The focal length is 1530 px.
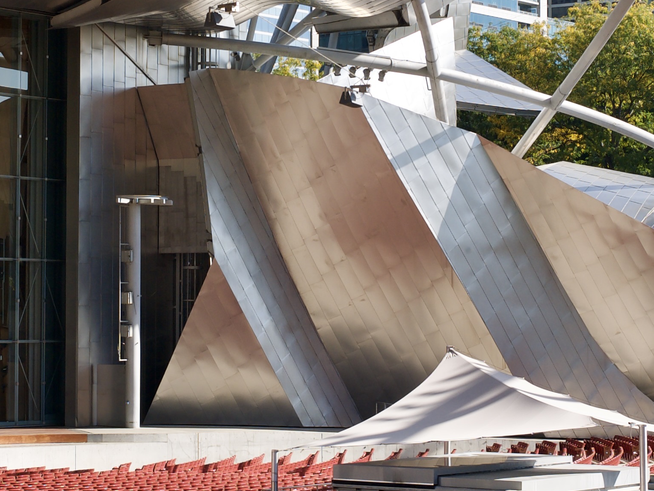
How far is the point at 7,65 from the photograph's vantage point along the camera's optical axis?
40.5m

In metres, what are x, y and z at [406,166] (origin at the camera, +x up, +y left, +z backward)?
(1.92, -1.94, -37.29)

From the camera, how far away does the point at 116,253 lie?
41.7 metres

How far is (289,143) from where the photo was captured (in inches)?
1518

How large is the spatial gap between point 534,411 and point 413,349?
580 inches

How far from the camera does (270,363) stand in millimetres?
38536

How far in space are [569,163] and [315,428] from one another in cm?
1692

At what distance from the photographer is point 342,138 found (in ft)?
124

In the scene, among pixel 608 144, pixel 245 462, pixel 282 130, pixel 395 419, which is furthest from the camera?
pixel 608 144

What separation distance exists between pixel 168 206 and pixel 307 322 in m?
5.25

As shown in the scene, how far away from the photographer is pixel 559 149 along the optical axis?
6700cm

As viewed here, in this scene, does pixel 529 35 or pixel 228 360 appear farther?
pixel 529 35

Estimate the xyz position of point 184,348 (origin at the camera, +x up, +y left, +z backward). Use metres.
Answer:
(-2.62, 3.64, -38.94)

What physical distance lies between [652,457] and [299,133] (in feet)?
40.8

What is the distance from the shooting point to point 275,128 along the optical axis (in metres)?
38.6

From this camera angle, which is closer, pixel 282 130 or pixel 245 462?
pixel 245 462

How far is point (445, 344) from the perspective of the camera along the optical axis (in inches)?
1504

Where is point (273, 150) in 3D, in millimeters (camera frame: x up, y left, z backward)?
(2424, 1350, -38782)

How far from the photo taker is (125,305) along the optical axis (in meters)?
39.5

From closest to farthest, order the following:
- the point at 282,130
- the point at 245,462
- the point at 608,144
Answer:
the point at 245,462
the point at 282,130
the point at 608,144

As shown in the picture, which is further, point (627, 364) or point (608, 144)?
point (608, 144)

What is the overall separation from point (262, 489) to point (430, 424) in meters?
4.09

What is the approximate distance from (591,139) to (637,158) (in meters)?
2.07
